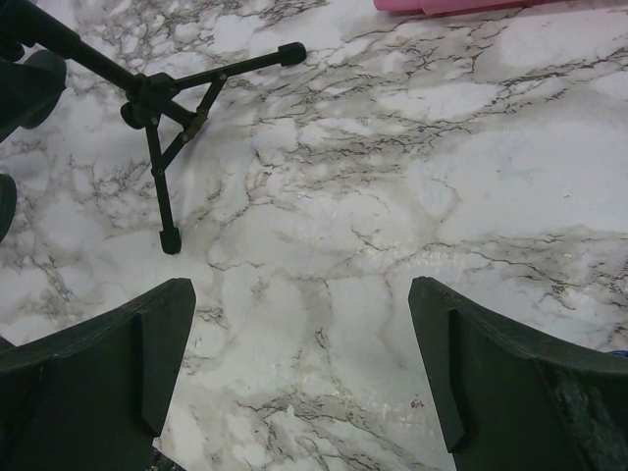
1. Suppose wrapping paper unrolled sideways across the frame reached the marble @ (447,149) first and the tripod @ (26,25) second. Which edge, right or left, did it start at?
Right
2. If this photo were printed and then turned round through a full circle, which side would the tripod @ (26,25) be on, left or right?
Left
